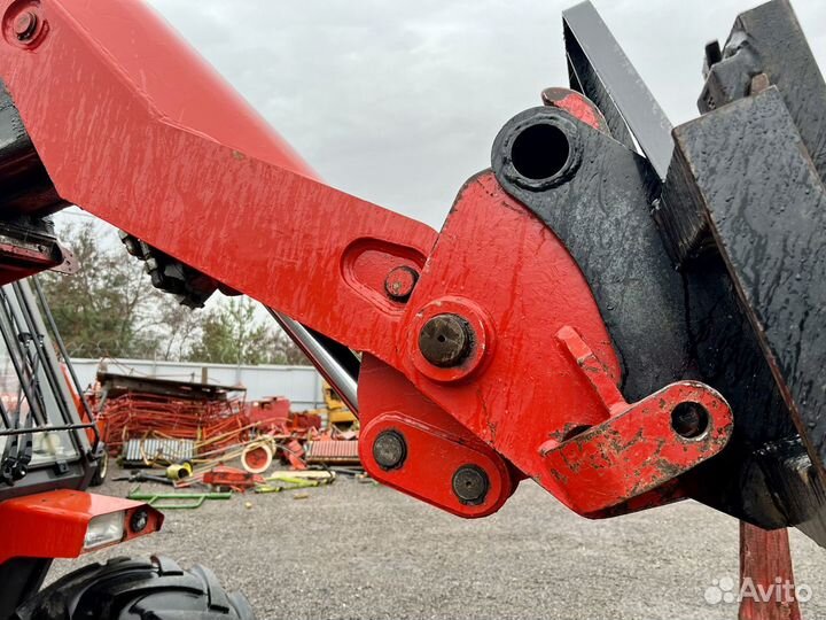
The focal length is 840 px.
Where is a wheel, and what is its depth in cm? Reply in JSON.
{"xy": [135, 594], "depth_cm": 247.8}
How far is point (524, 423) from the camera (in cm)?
191.4
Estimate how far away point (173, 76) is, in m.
2.078
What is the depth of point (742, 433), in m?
1.879
